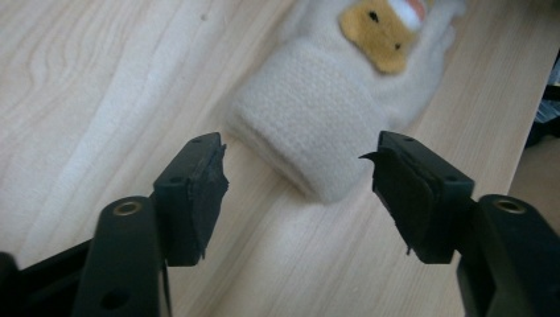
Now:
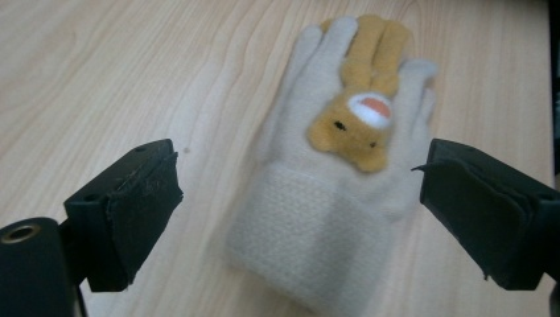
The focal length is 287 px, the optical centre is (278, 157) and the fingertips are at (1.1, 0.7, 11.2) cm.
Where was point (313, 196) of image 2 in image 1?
[332, 76]
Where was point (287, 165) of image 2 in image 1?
[313, 43]
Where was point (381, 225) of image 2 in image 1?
[382, 124]
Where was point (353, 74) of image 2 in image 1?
out of view
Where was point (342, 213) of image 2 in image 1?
[354, 100]
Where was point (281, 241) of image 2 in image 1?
[293, 108]
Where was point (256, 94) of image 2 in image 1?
out of view
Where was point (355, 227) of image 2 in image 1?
[361, 117]
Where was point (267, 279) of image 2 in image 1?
[271, 141]
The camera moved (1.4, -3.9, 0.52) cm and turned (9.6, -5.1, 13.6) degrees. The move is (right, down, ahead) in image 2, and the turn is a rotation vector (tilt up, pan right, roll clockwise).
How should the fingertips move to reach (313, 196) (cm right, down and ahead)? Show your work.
In image 1: (332, 76)
Lens distortion: small
Without the rotation = (332, 76) rotated by (-9.6, 5.1, -13.6) degrees = (342, 112)
Shift in y = 112 - 196 = -84 px
Pixels from centre = 112 - 157 = -45 px
Depth = (focal length * move down - pixels from centre * move ahead) / shift = (287 * (-3.9) - (-45) * 0.52) / (-84) = (-1119.3 - (-23.4)) / (-84) = -1095.9 / (-84) = 13.0 cm
Right of the camera = (x - centre x) * depth / focal length = (313 - 278) * 13.0 / 287 = 1.6 cm
Down from the camera = (y - centre y) * depth / focal length = (196 - 157) * 13.0 / 287 = 1.8 cm
Offset = (right, down, depth) - fingertips = (1.6, 1.8, 13.0) - (1.1, 0.7, 11.2) = (0.5, 1.1, 1.8) cm
Is that point where the fingertips would close? maybe
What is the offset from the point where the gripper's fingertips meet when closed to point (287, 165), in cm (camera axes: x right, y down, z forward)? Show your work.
In image 1: (313, 43)
Lens distortion: small
Without the rotation = (313, 43) rotated by (-9.6, 5.1, -13.6) degrees = (315, 87)
Shift in y = 87 - 165 = -78 px
Pixels from centre = 87 - 157 = -70 px
Depth = (focal length * move down - pixels from centre * move ahead) / shift = (287 * (-3.9) - (-70) * 0.52) / (-78) = (-1119.3 - (-36.4)) / (-78) = -1082.9 / (-78) = 13.9 cm
Right of the camera = (x - centre x) * depth / focal length = (287 - 278) * 13.9 / 287 = 0.4 cm
Down from the camera = (y - centre y) * depth / focal length = (165 - 157) * 13.9 / 287 = 0.4 cm
Offset = (right, down, depth) - fingertips = (0.4, 0.4, 13.9) - (1.1, 0.7, 11.2) = (-0.7, -0.3, 2.7) cm
Is that point where the fingertips would close? no
